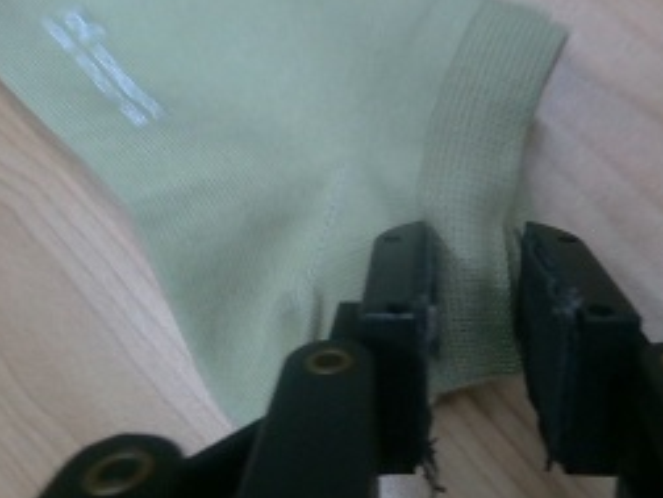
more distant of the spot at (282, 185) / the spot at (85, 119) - The spot at (85, 119).
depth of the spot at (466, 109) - 0.095 m.
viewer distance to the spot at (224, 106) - 0.120 m.
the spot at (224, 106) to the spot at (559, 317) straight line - 0.080 m.
